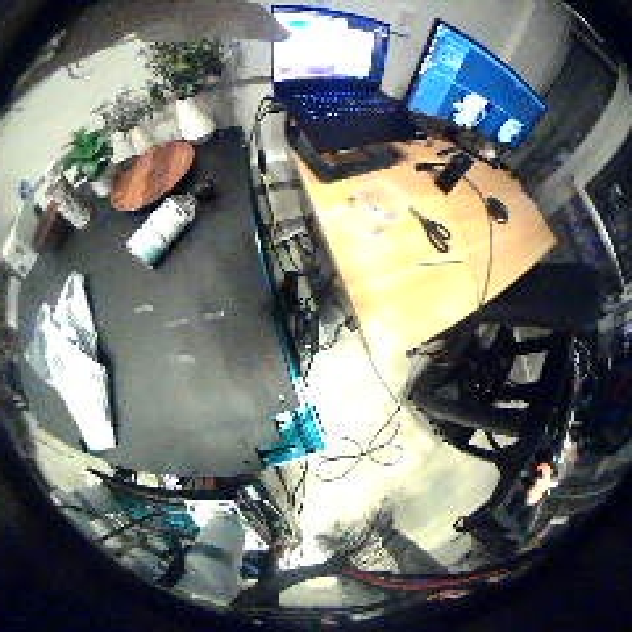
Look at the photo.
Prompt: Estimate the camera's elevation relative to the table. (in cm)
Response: 34.3

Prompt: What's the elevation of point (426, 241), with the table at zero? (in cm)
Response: 0.0

